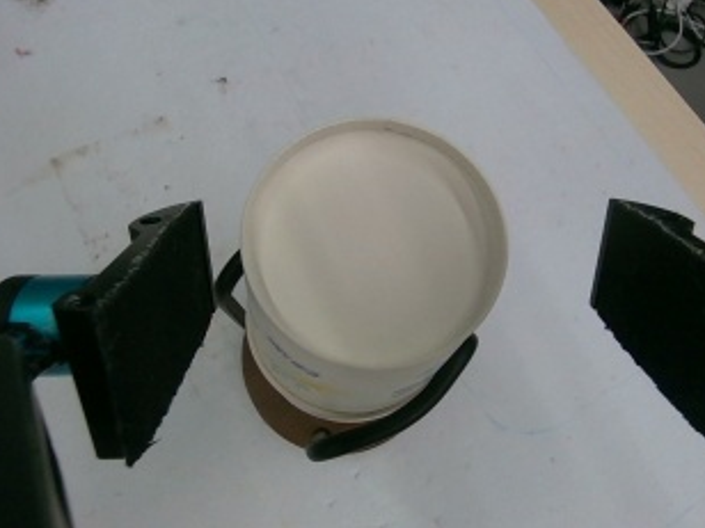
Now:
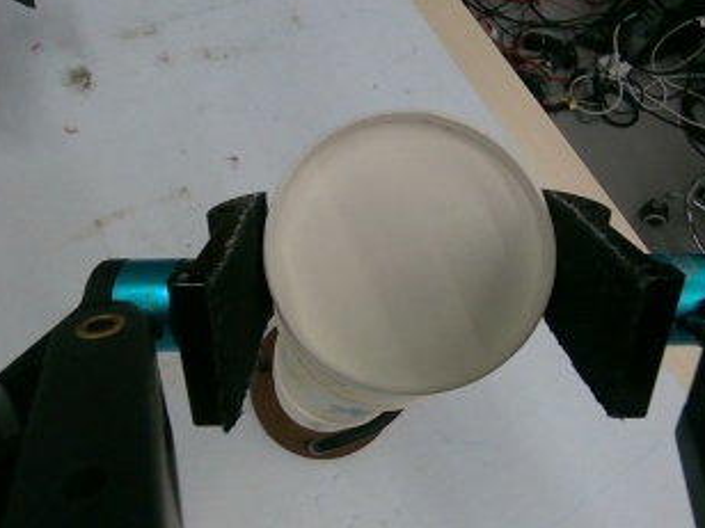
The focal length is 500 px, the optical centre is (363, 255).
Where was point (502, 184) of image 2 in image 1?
moved
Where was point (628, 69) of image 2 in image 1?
[688, 2]
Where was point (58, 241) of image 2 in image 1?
[6, 185]
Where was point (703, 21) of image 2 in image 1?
out of view
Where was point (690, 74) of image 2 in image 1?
out of view
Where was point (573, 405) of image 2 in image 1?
hidden
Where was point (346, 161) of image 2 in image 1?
moved
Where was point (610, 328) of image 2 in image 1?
on the gripper
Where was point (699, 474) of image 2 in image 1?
on the gripper
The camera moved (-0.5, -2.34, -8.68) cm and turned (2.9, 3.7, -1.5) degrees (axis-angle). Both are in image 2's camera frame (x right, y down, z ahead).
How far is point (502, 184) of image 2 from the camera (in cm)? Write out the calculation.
Same point in image 1: it moved, so can't triangulate
Estimated depth ≈ 9.8 cm
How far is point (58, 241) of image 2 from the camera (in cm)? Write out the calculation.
Same point in image 1: (6, 185)
Lens distortion: small
With the camera's turn undone = (6, 185) rotated by (-2.9, -3.7, 1.5) degrees = (-41, 198)
Disparity in x = -41 − 58 = -99 px
Pixels from centre = -41 − 363 = -404 px
Depth = (focal length × move right − pixels from centre × move ahead) / disparity = (500 × (-0.5) − (-404) × (-8.68)) / (-99) = (-250 − 3506.72) / (-99) = -3756.72 / (-99) = 37.9 cm
